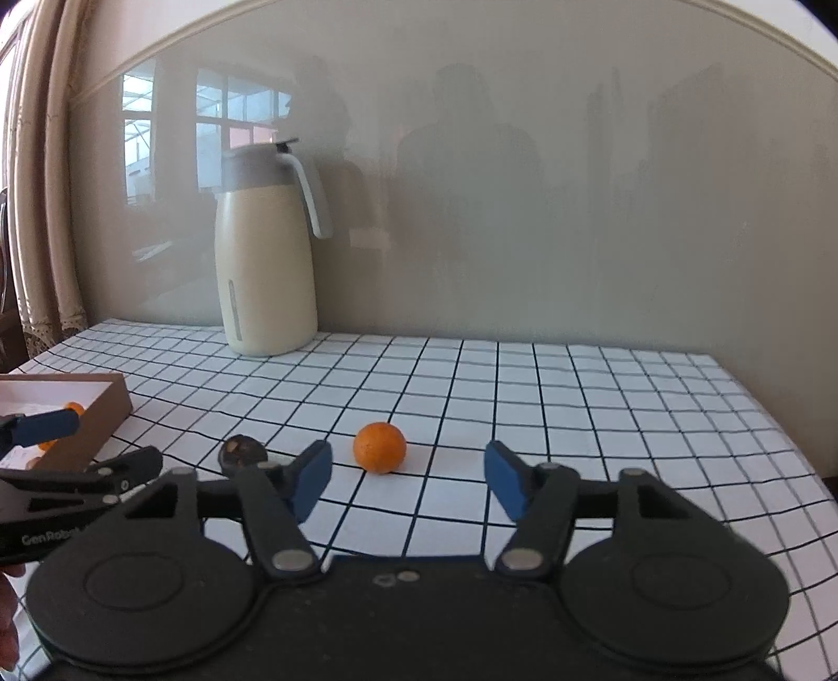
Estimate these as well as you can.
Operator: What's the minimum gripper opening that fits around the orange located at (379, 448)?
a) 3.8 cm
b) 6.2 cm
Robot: a)
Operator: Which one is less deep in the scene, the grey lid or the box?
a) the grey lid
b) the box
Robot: b)
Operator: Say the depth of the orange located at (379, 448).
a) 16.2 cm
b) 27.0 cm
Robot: b)
